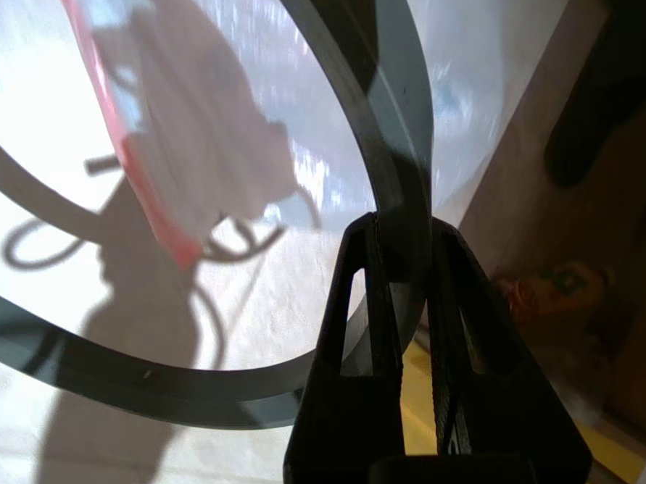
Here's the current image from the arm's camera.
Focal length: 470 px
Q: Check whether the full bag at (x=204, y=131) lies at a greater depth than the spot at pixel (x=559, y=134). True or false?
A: False.
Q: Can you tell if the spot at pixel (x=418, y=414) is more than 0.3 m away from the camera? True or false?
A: True.
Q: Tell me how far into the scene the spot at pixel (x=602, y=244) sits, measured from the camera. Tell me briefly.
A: Depth: 0.641 m.
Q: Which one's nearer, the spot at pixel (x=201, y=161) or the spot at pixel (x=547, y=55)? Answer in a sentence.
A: The spot at pixel (x=201, y=161) is the nearer one.
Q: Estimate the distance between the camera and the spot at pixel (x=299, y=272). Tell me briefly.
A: Looks like 0.505 m.
